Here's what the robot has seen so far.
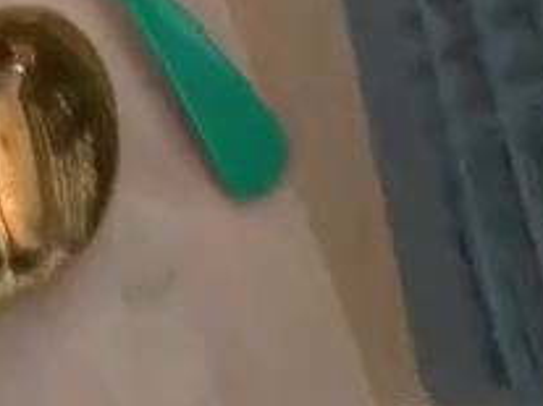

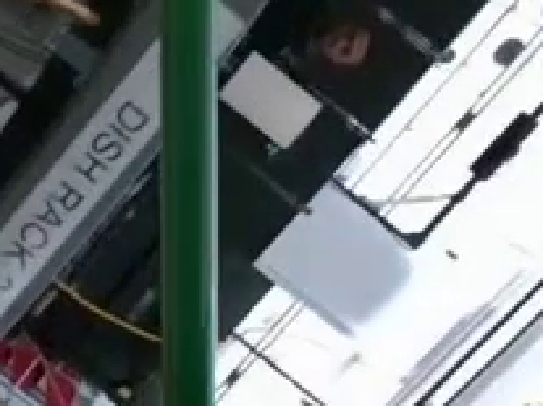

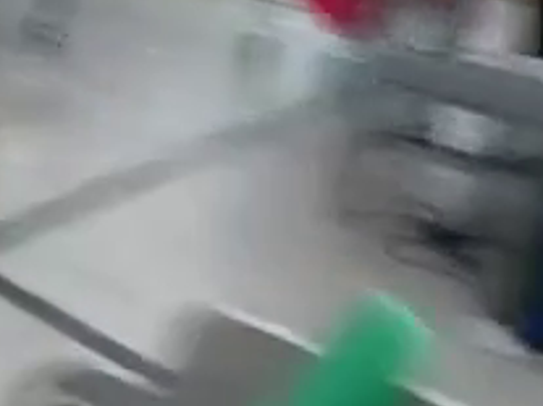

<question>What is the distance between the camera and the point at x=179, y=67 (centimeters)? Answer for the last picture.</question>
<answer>Maybe 363 cm.</answer>
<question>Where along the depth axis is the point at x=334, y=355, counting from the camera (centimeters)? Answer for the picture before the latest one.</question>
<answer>The camera is 332 cm from the point at x=334, y=355.</answer>
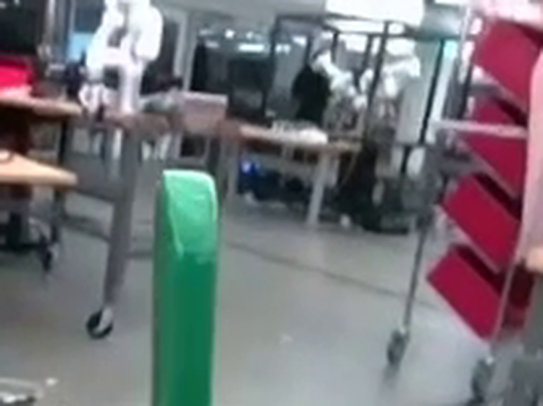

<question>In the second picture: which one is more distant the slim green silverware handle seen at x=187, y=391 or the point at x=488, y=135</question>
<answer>The point at x=488, y=135, I'd say.</answer>
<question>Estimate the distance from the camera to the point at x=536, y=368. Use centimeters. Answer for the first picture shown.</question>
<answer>Somewhere near 15 cm.</answer>
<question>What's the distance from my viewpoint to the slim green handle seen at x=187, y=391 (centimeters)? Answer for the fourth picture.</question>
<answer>I'd estimate 8 cm.</answer>
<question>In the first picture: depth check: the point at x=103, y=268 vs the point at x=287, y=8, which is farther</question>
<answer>the point at x=287, y=8</answer>
